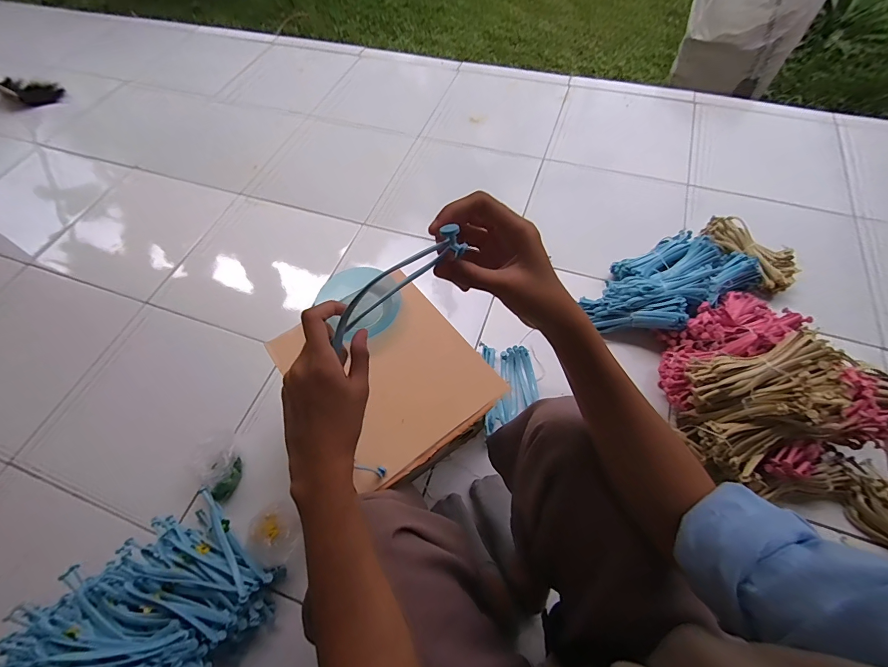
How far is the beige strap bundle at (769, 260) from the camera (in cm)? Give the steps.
Edge pixels: (712, 216), (789, 287)
Actual size ~ 23.9 cm
Size in the image = sqrt((789 - 712)**2 + (287 - 216)**2) = 105 px
Focal length ~ 380 px
Distance from the camera = focal length * actual size / size in the image = 380 * 23.9 / 105 = 86.5 cm
